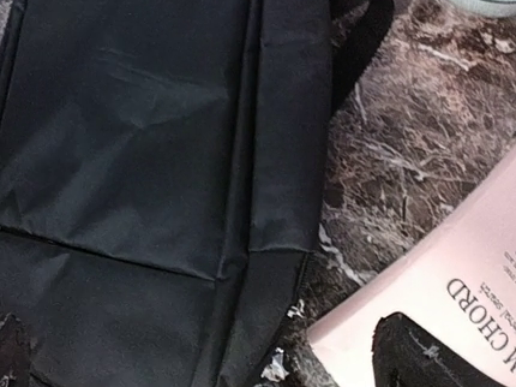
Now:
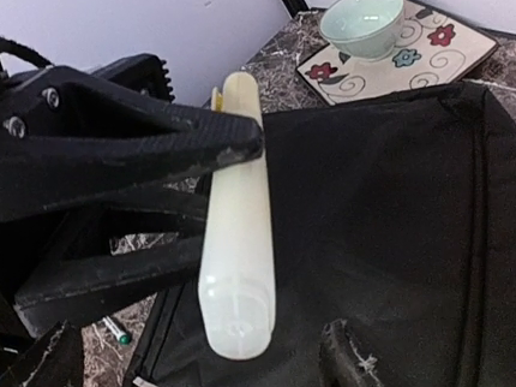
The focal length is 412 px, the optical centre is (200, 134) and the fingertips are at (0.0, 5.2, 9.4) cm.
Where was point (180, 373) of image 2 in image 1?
[3, 204]
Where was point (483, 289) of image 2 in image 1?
[255, 85]
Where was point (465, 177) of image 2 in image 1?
out of view
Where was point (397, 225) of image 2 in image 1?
[170, 28]
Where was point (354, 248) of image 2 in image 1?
[128, 55]
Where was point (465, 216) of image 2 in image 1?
[239, 14]
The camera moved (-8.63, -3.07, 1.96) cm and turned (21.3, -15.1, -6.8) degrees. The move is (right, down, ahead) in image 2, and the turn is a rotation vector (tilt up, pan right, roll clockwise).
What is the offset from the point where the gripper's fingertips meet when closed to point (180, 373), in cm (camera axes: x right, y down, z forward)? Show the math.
In image 1: (3, 204)
Lens distortion: too large to triangulate
Depth by eye ~ 31.2 cm
Right of the camera ~ -1.7 cm
Down from the camera ~ 20.4 cm
From the fingertips = (right, down, depth) - fingertips = (-1.7, 20.4, 31.2) - (0.0, 5.2, 9.4) = (-1.7, 15.2, 21.8) cm
Between the fingers? no
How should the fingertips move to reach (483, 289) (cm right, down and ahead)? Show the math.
In image 1: (255, 85)
Lens distortion: too large to triangulate
Depth by eye ~ 20.8 cm
Right of the camera ~ 18.1 cm
Down from the camera ~ 9.9 cm
From the fingertips = (right, down, depth) - fingertips = (18.1, 9.9, 20.8) - (0.0, 5.2, 9.4) = (18.1, 4.7, 11.4) cm
Between the fingers? no
